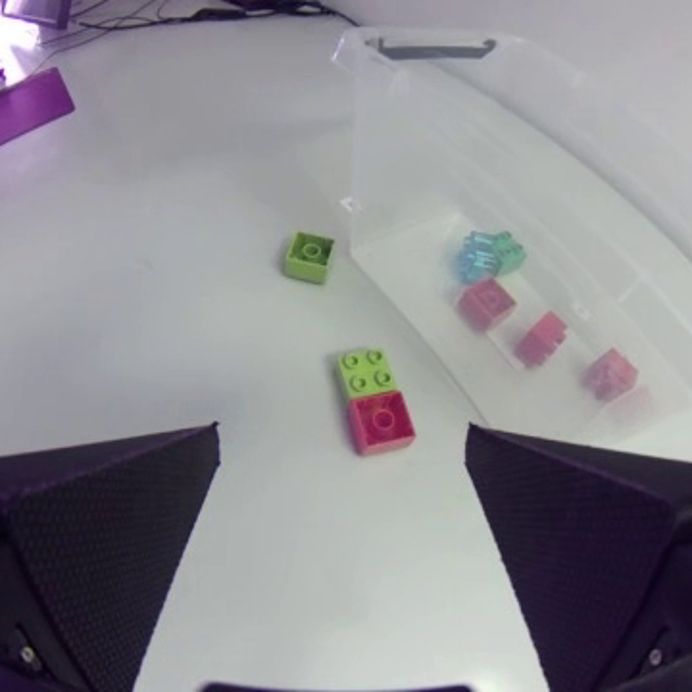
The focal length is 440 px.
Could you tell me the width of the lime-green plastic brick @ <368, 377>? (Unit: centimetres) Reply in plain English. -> 3.2 centimeters
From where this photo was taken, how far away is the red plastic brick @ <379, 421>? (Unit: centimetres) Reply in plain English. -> Looks like 26.0 centimeters.
